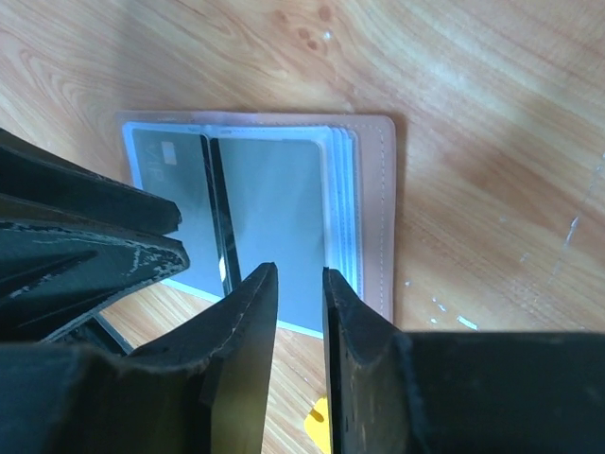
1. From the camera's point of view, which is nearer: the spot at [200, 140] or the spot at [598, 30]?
The spot at [598, 30]
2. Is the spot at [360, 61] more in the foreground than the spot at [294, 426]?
Yes
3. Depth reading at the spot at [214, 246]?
Roughly 20.5 cm
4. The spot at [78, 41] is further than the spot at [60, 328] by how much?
Roughly 6.8 cm
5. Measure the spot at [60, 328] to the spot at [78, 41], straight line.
Roughly 15.8 cm
